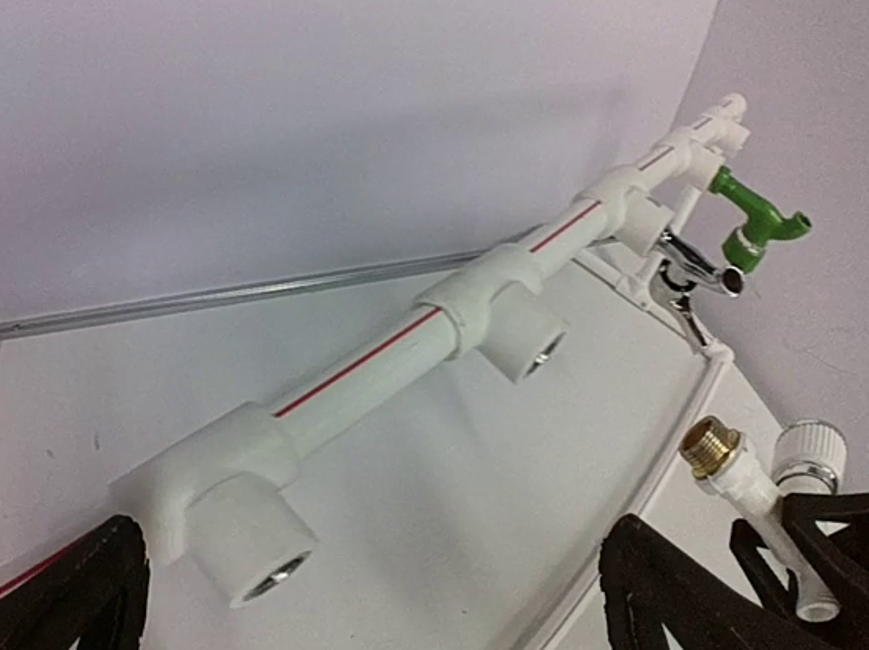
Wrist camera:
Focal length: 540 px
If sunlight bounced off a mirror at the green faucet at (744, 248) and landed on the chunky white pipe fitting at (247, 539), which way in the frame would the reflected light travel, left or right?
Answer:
left
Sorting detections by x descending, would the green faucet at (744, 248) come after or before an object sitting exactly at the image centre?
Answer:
before
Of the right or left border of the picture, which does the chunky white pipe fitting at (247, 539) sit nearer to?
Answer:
left
